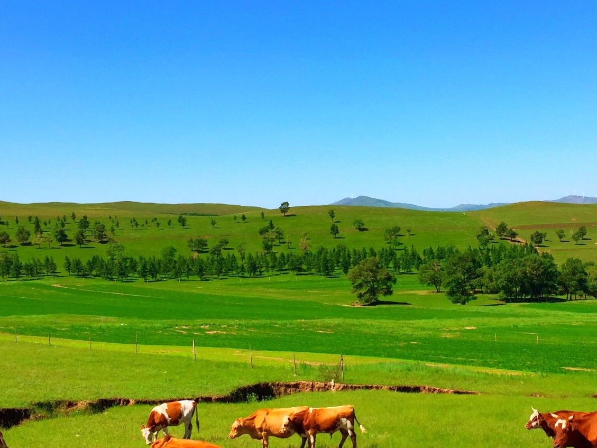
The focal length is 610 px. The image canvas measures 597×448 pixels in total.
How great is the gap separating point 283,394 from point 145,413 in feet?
29.7

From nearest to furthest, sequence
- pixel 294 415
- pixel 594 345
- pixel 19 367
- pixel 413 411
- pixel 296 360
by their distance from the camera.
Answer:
pixel 294 415 < pixel 413 411 < pixel 19 367 < pixel 296 360 < pixel 594 345

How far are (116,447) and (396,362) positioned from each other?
2975 cm

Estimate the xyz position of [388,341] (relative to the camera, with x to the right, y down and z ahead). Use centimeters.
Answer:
(1061, 1377, 6948)

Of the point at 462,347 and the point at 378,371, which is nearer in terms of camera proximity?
the point at 378,371

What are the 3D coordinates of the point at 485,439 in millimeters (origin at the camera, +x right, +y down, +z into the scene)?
(7345, 8515, 22982)

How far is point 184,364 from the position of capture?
1647 inches

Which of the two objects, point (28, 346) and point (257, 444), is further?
point (28, 346)

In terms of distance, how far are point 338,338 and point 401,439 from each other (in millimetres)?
48739

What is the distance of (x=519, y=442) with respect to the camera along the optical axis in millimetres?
21938

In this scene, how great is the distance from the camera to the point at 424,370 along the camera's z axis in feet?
146

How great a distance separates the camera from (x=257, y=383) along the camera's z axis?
36318 mm

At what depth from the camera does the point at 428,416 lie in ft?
91.7

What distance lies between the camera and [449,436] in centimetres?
2370

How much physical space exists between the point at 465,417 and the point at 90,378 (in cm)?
2081

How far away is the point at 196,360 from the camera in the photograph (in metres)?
44.0

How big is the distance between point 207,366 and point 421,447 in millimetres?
21901

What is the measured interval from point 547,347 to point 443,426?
1690 inches

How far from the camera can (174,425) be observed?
1014 inches

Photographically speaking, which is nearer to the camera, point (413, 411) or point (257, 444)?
point (257, 444)

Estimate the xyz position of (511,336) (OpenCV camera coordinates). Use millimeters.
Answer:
(27297, 14631, 74994)

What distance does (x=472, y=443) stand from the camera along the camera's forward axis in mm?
22265

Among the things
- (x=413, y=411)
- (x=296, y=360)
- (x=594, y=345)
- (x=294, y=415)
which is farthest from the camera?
(x=594, y=345)
